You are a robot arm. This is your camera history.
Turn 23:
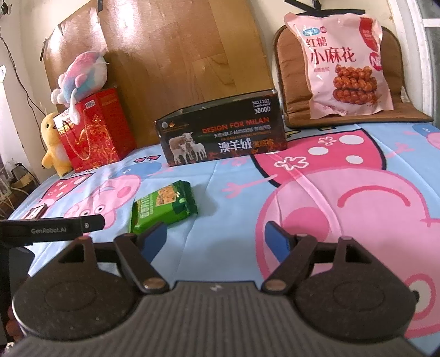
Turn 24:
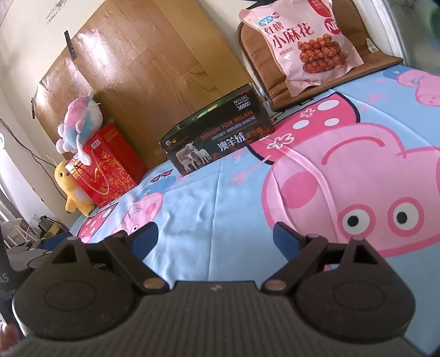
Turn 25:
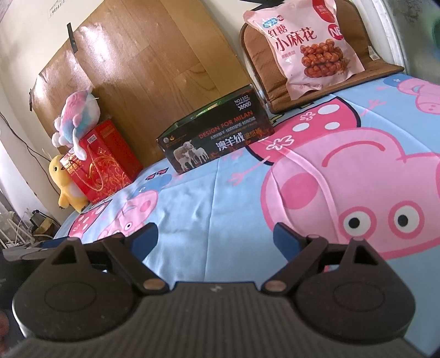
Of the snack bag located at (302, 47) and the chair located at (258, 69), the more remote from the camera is the chair.
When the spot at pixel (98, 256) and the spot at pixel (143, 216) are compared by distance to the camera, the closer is the spot at pixel (98, 256).
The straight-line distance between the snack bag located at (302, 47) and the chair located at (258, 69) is 15 centimeters.
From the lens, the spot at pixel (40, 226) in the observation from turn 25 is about 63 centimeters away.
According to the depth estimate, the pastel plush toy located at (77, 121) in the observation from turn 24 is 47 centimeters from the camera.
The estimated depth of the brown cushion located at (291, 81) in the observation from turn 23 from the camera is 43 centimeters.
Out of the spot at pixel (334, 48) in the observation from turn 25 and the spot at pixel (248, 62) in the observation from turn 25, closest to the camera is the spot at pixel (334, 48) in the observation from turn 25.
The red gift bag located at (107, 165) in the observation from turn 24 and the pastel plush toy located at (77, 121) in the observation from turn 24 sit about 16 centimeters from each other.
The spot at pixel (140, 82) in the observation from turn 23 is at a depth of 51 centimeters.
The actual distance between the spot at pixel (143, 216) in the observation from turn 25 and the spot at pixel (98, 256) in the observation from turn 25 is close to 28 centimeters.
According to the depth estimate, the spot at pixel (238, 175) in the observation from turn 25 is 28 centimeters from the camera.
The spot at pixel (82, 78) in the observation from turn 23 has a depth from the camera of 40 centimeters.
